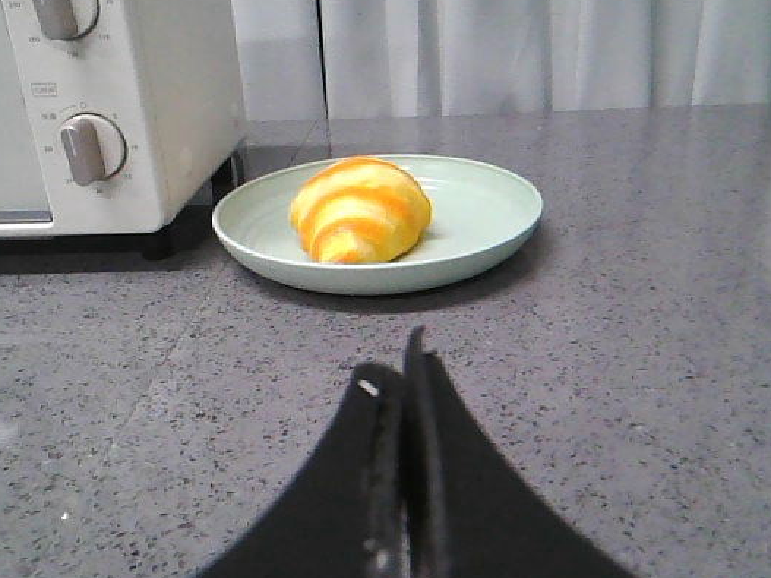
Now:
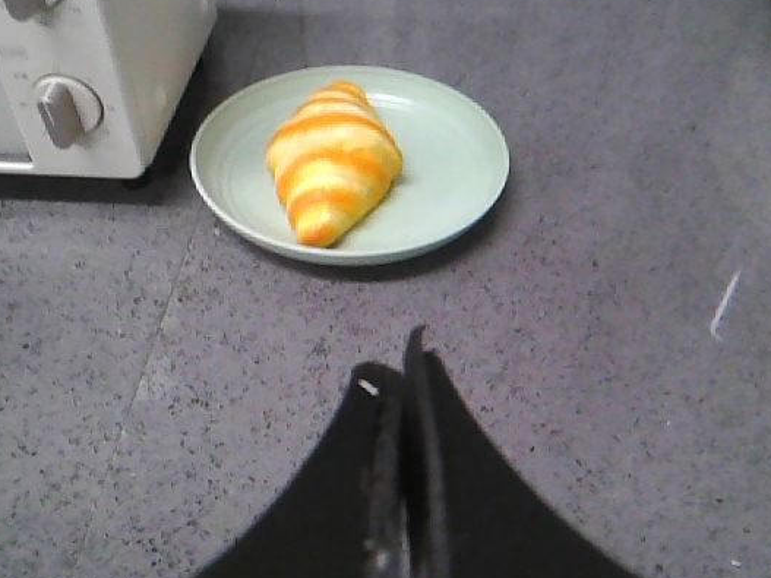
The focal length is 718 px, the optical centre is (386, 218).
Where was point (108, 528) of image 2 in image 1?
[82, 534]
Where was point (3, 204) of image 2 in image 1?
[18, 277]
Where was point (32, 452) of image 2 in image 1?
[5, 467]
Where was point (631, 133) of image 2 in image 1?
[670, 197]
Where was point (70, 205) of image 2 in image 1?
[87, 274]
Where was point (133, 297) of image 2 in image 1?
[142, 336]
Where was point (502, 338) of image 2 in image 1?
[557, 349]
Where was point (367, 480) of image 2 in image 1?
on the gripper
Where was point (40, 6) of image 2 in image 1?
[72, 32]
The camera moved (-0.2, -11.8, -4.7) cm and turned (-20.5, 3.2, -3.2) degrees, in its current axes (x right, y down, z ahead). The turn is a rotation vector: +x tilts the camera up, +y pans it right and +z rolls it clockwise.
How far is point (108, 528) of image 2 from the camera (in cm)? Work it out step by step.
In image 1: (82, 534)
Lens distortion: small
With the camera's turn undone = (82, 534) rotated by (20.5, -3.2, 3.2) degrees = (51, 246)
Shift in y = 246 - 528 = -282 px
Pixels from centre = 246 - 218 = 28 px
Depth = (focal length * move down - pixels from centre * move ahead) / shift = (718 * (-11.8) - 28 * (-4.7)) / (-282) = (-8472.4 - (-131.6)) / (-282) = -8340.8 / (-282) = 29.6 cm
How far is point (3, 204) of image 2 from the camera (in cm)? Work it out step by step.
In image 1: (18, 277)
Lens distortion: small
With the camera's turn undone = (18, 277) rotated by (20.5, -3.2, 3.2) degrees = (-47, -11)
Shift in y = -11 - 204 = -215 px
Pixels from centre = -11 - 218 = -229 px
Depth = (focal length * move down - pixels from centre * move ahead) / shift = (718 * (-11.8) - (-229) * (-4.7)) / (-215) = (-8472.4 - 1076.3) / (-215) = -9548.7 / (-215) = 44.4 cm
